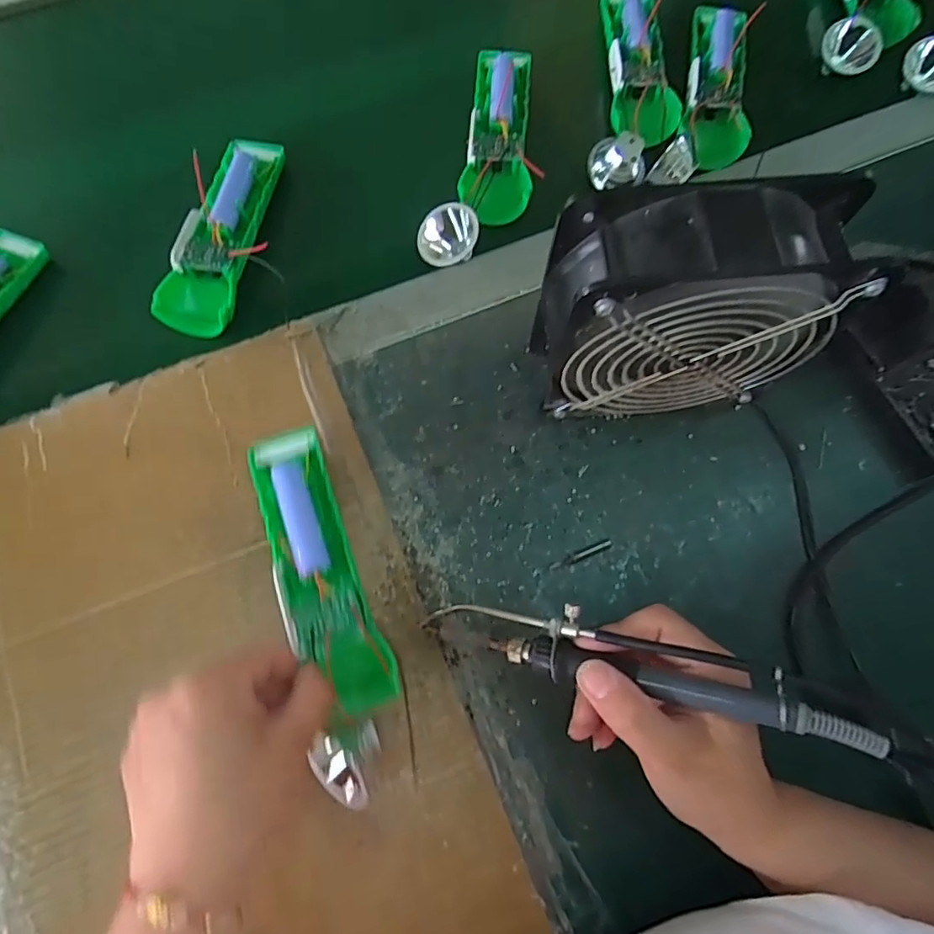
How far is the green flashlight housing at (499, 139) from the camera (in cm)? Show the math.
Opposite edges: (495, 50), (494, 227)
Real size ~ 13.2 cm
Size in pixels = sqrt((495 - 494)**2 + (227 - 50)**2) = 177 px
Focal length ~ 570 px
Depth = focal length * real size / size in pixels = 570 * 13.2 / 177 = 42.5 cm
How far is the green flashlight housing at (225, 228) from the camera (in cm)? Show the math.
Opposite edges: (247, 141), (183, 334)
Real size ~ 14.4 cm
Size in pixels = sqrt((247 - 183)**2 + (334 - 141)**2) = 203 px
Depth = focal length * real size / size in pixels = 570 * 14.4 / 203 = 40.4 cm
